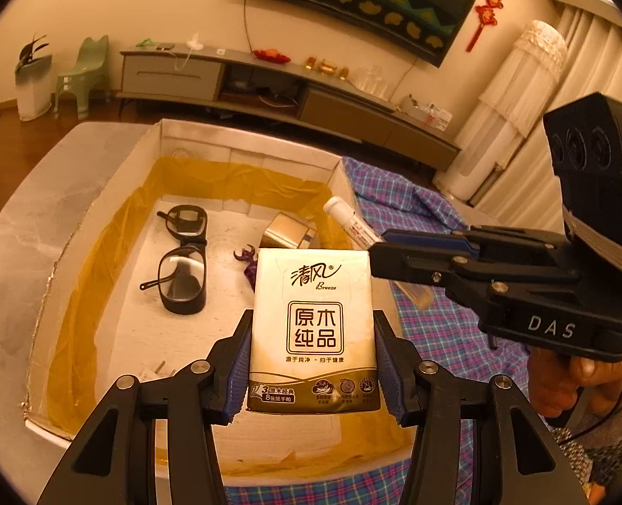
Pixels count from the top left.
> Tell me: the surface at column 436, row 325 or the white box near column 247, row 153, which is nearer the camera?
the white box near column 247, row 153
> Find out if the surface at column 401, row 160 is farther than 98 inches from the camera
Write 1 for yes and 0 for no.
0
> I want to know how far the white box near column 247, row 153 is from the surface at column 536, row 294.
29.2 centimetres
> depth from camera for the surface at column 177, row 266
25.7 centimetres
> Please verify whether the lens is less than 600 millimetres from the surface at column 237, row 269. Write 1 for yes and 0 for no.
1
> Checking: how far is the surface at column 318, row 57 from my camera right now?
135.1 centimetres
